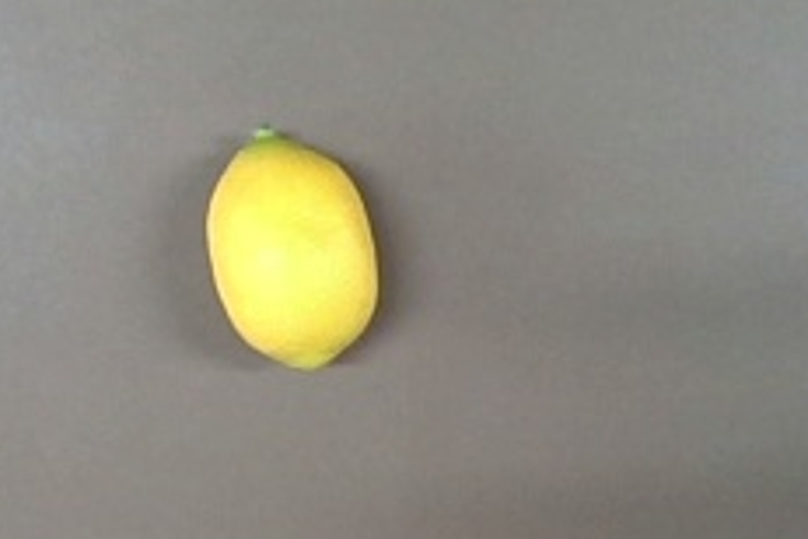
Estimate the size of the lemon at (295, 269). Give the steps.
Physical size ≈ 8.9 cm
Edge pixels: (272, 132), (311, 364)
Apparent size = sqrt((311 - 272)^2 + (364 - 132)^2) = 235 px
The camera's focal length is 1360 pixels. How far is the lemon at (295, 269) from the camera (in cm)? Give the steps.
Distance = focal length * physical size / apparent size = 1360 * 8.9 / 235 = 51.5 cm
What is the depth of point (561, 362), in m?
0.56
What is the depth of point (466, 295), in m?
0.56
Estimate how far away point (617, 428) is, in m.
0.56
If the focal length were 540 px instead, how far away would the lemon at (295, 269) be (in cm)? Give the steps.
Distance = focal length * physical size / apparent size = 540 * 8.9 / 235 = 20.5 cm
